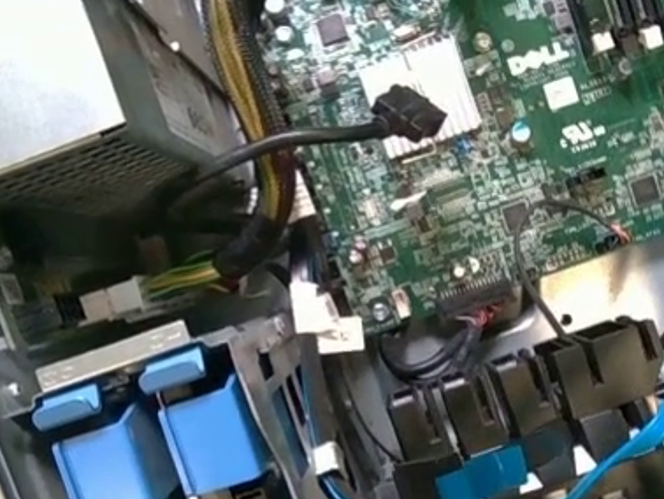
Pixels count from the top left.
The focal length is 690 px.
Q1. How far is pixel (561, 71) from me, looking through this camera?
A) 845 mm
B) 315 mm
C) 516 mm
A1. B

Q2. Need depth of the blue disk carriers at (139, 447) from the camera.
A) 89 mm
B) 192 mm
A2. B

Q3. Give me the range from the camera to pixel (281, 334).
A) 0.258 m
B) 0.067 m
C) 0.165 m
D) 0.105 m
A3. A

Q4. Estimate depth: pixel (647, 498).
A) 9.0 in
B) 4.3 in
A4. A

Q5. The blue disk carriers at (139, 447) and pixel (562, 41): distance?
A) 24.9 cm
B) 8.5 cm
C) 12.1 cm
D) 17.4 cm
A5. A

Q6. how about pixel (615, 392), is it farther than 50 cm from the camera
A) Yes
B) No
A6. B

